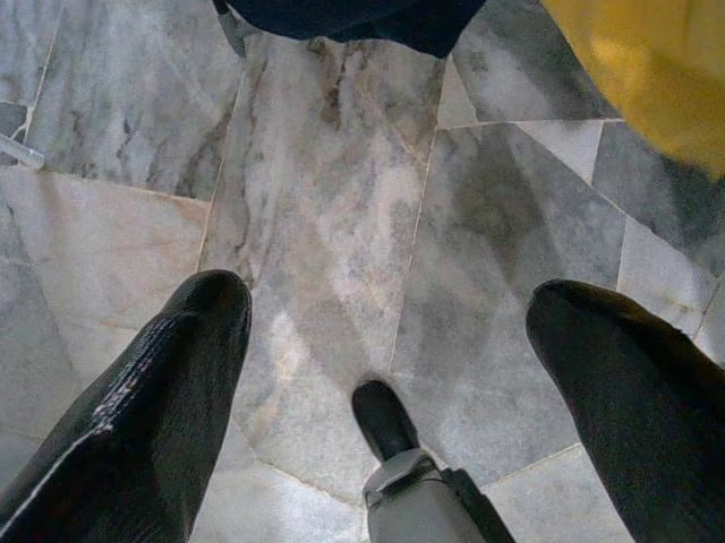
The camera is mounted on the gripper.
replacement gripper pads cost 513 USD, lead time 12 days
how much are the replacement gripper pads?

513 USD

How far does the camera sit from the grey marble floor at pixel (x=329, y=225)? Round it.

68 centimetres.

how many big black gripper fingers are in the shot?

There are two black gripper fingers.

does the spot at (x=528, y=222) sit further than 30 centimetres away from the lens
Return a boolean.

True

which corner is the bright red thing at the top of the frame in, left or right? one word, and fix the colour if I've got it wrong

Right, but it's yellow.

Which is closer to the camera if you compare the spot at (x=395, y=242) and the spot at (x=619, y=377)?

The spot at (x=619, y=377).

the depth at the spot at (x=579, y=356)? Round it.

9 centimetres.

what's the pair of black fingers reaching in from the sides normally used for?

Gripping and picking up objects

